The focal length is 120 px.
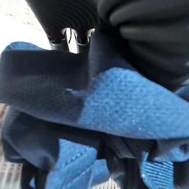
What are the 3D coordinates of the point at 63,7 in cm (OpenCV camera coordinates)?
(-1.6, -4.5, 6.6)

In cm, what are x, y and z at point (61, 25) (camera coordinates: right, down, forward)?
(-2.1, -4.3, 8.0)

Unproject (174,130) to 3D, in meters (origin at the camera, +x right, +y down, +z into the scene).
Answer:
(0.037, 0.016, 0.058)

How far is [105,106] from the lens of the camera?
0.054 m

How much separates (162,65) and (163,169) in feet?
0.189

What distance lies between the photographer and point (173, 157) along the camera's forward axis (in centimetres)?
6.2

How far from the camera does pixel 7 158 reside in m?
0.067

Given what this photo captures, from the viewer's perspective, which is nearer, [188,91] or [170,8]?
[170,8]

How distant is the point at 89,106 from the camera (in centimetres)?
5.3

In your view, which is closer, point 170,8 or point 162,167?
point 170,8

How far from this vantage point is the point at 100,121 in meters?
0.054

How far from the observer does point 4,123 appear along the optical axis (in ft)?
0.209

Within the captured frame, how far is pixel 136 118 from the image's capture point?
54 mm

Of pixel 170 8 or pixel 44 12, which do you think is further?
pixel 44 12

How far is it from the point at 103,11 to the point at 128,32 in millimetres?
15

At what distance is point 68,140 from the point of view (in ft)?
0.199

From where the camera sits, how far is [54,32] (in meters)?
0.085

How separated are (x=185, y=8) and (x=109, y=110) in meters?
0.043

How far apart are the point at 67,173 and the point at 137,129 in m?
0.040

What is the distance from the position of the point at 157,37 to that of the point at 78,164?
6.8 centimetres

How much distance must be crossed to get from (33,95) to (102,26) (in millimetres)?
49
